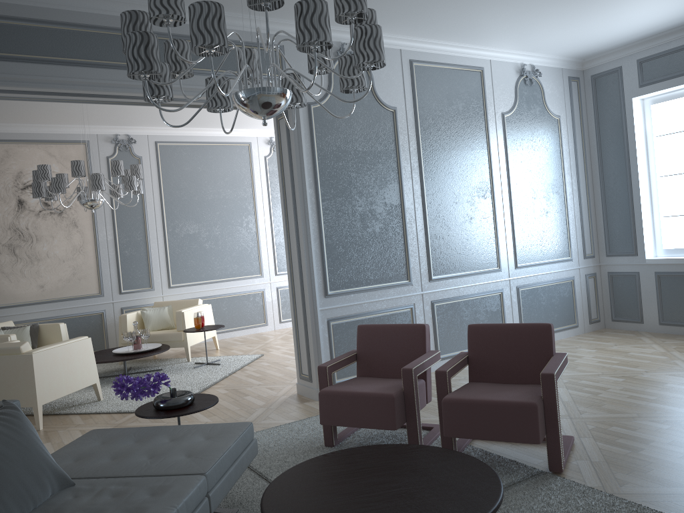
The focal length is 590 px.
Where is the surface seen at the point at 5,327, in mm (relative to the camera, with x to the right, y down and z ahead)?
(-3436, 832, 6051)

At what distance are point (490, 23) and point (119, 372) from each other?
4783 mm

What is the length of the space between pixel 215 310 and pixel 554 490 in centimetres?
578

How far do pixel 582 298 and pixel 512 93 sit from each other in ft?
7.06

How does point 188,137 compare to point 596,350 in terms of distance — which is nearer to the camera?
point 596,350

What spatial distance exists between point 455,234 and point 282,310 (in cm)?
375

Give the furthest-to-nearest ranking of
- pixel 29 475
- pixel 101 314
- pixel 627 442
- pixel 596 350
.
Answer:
pixel 101 314
pixel 596 350
pixel 627 442
pixel 29 475

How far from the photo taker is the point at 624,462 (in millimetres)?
2767

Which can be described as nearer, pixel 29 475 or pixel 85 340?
pixel 29 475

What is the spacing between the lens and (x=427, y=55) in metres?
4.98

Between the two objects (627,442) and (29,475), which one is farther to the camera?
(627,442)

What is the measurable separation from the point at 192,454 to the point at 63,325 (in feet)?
14.6

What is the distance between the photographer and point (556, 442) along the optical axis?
269 centimetres

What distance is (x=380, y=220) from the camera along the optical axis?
4.66m

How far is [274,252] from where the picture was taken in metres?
8.16

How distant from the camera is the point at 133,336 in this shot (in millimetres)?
5778

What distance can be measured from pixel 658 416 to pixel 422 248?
212 cm

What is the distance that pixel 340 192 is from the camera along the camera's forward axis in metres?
4.48

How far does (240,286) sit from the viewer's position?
788cm

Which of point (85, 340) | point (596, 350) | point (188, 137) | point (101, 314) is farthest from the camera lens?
point (188, 137)

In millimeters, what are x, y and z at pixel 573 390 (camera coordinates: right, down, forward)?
(1564, 975, 4002)

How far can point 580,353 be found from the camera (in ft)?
16.6

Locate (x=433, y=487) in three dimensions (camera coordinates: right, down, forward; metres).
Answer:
(0.33, 0.87, 2.13)
